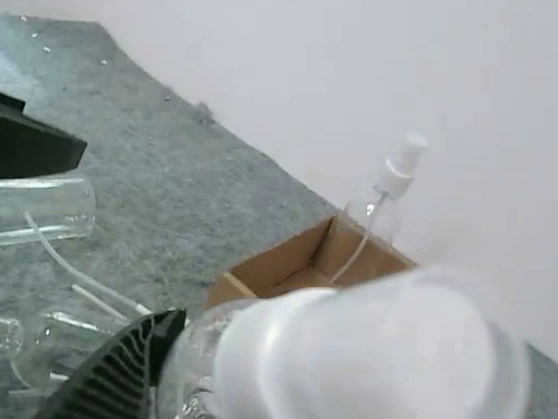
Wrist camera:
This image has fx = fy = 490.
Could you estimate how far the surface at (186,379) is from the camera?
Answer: The depth is 10.4 centimetres.
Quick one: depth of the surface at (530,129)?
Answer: The camera is 42.2 centimetres from the surface at (530,129).
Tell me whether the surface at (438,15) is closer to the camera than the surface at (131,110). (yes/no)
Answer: Yes
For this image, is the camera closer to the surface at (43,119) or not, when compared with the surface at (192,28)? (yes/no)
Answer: Yes
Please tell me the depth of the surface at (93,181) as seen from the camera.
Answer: The surface at (93,181) sits about 40.5 centimetres away.
